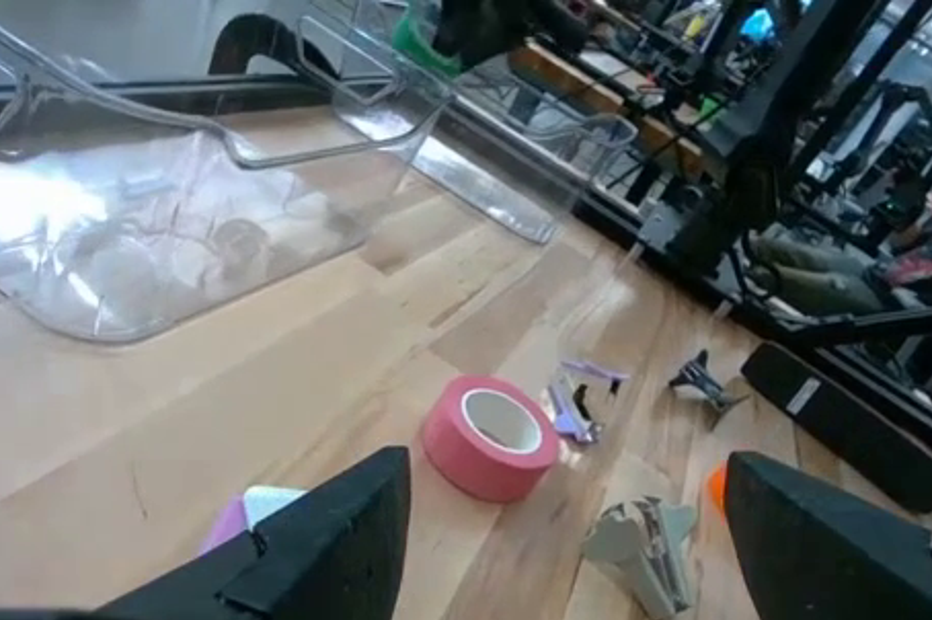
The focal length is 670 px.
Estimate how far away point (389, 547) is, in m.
0.092
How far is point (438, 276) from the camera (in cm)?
46.0
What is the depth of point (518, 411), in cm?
33.5
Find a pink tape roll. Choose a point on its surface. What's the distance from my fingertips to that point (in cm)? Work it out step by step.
Where the fingertips would meet: at (573, 492), depth ≈ 11.0 cm
Pink tape roll: at (487, 434), depth ≈ 32.1 cm
Ahead = object depth - fingertip depth = 32.1 - 11.0 = 21.1 cm
Right of the fingertips ≈ -2.2 cm
Down from the fingertips ≈ 0.9 cm
Total distance = sqrt(ahead^2 + right^2 + down^2) = sqrt(21.1^2 + (-2.2)^2 + 0.9^2) = 21.2 cm
